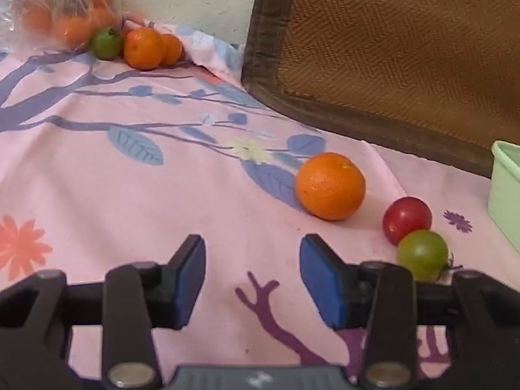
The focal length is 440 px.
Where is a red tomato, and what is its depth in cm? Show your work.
Location: (407, 220)
Opposite edges: (382, 230), (428, 206)
Size in the image = √((428 - 382)² + (230 - 206)²) = 52 px
Physical size ≈ 3.0 cm
Depth = focal length × physical size / size in the image = 440 × 3.0 / 52 = 25.4 cm
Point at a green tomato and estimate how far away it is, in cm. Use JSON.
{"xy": [423, 253], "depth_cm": 20.9}
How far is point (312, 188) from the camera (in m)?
0.238
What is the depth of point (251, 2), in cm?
43.1
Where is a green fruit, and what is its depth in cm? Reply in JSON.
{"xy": [106, 42], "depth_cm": 35.5}
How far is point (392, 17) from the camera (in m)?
0.419
